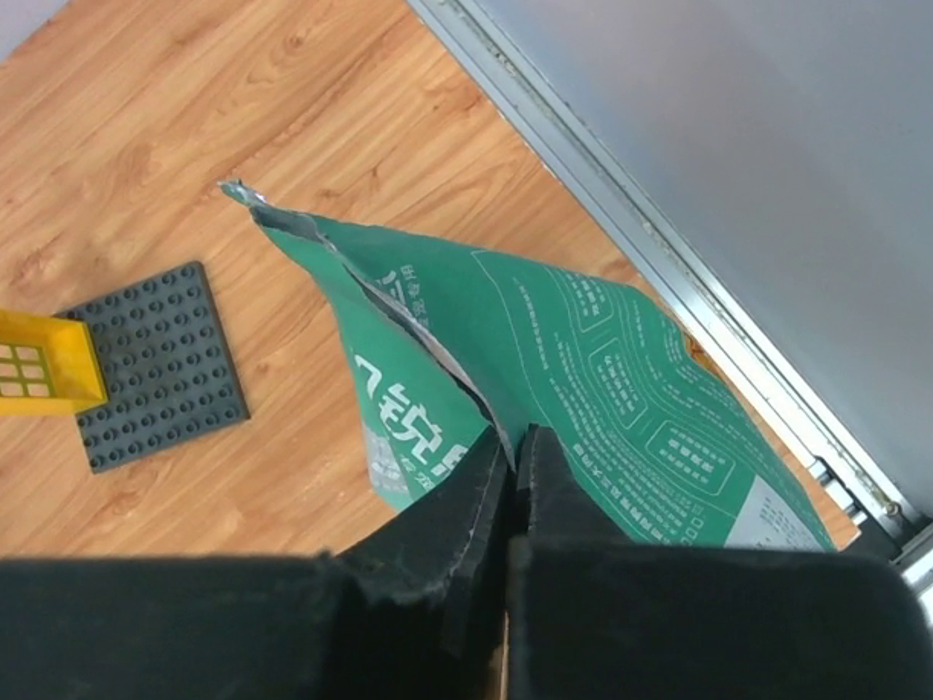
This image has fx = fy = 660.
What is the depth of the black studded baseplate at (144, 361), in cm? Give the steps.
Physical size ≈ 12.6 cm
Endpoints: (120, 289), (172, 445)
Size in pixels = √((172 - 120)² + (445 - 289)²) = 164 px
Distance = focal length × physical size / size in pixels = 660 × 12.6 / 164 = 50.7 cm
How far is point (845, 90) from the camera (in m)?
0.24
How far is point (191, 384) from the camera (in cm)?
48.9
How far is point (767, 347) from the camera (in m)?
0.48
